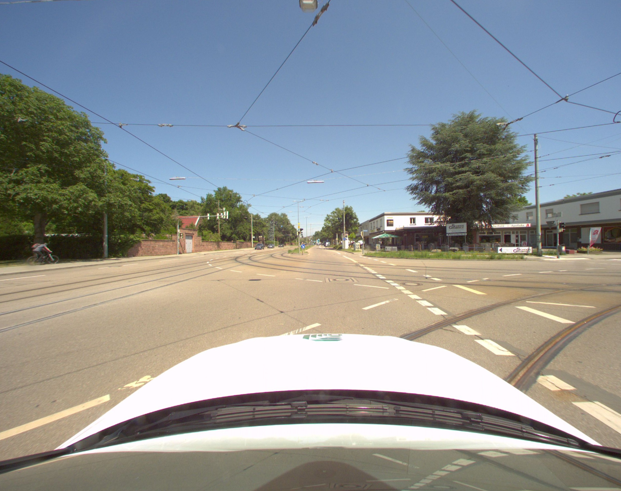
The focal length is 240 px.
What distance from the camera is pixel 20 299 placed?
6918 millimetres

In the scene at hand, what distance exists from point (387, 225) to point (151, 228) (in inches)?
1499

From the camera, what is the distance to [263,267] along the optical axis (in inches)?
611

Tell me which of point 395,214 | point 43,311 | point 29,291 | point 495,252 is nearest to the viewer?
point 43,311

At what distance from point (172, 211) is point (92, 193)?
63.6 m

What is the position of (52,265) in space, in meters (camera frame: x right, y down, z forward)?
(-17.86, 1.39, 17.53)

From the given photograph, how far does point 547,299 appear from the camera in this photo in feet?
19.6

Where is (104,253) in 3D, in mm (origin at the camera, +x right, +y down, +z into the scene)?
(-20993, 769, 25599)

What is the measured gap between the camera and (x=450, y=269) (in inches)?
510

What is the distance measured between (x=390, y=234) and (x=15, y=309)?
47818mm

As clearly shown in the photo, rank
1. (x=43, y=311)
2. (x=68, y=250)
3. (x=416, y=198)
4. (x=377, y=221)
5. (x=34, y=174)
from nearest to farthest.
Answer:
(x=43, y=311)
(x=34, y=174)
(x=68, y=250)
(x=416, y=198)
(x=377, y=221)

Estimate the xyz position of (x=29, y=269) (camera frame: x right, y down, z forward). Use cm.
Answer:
(-1731, 143, 1564)

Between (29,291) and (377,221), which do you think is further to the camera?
(377,221)

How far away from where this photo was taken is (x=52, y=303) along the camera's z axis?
6459mm

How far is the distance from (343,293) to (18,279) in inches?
564

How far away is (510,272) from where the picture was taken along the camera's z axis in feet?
36.8

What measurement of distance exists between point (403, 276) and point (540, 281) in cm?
489

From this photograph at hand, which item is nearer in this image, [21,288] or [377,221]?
[21,288]

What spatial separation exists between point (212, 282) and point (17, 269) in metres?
15.1

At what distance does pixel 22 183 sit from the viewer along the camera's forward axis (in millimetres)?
19926

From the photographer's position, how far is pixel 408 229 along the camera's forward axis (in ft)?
132

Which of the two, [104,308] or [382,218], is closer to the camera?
[104,308]

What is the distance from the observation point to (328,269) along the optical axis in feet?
44.8
